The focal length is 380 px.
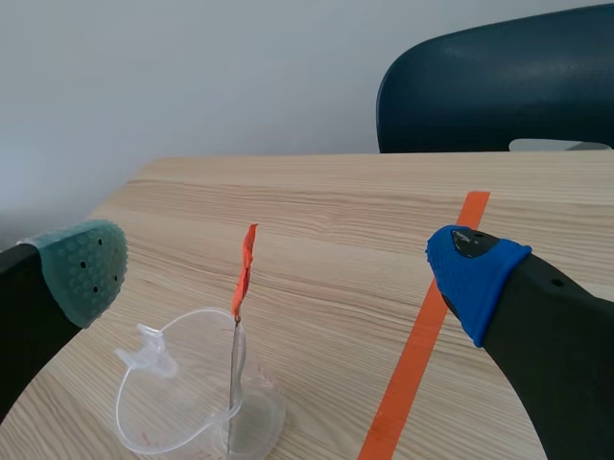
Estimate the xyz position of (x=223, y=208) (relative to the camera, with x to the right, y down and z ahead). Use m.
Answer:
(-0.129, -0.028, 0.540)

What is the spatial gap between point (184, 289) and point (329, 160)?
0.252 metres

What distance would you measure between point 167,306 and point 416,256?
0.283 metres

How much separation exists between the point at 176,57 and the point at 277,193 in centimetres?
56.9

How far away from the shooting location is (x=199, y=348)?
0.281 meters

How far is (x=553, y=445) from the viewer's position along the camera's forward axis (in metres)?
0.074

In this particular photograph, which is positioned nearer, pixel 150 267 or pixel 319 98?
pixel 150 267

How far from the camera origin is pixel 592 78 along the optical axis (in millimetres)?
381

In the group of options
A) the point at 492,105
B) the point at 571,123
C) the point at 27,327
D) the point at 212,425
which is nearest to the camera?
the point at 27,327

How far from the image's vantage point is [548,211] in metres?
0.317

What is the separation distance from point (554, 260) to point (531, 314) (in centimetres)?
24.9

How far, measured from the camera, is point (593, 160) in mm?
336

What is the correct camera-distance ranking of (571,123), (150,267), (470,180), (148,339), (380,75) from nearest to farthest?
(148,339) → (470,180) → (571,123) → (150,267) → (380,75)

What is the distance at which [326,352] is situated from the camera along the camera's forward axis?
30.5cm

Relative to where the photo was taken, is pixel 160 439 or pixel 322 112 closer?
pixel 160 439

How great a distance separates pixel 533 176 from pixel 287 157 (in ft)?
1.109

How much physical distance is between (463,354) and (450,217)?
0.140 metres

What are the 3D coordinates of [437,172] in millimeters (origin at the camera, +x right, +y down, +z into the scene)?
(136, -60, 409)

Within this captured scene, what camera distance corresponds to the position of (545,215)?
1.033 feet

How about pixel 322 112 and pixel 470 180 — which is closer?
pixel 470 180

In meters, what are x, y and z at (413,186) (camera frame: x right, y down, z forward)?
(0.110, -0.045, 0.408)

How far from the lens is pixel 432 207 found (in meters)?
0.375

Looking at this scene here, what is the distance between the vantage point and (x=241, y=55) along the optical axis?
0.883 metres
